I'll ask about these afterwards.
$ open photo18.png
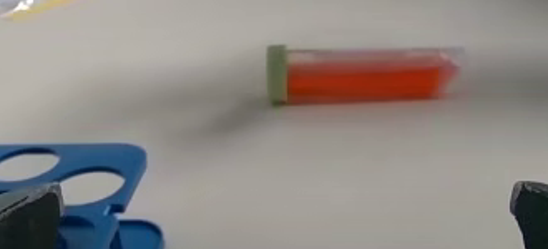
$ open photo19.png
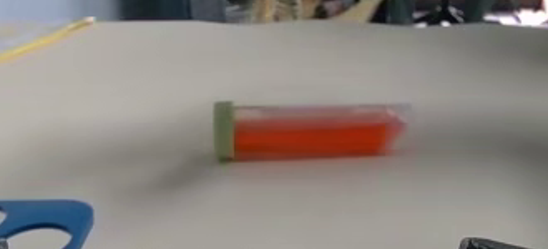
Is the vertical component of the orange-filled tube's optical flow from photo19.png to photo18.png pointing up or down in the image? up
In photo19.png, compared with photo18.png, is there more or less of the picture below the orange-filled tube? less
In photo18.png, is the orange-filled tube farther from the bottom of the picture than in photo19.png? yes
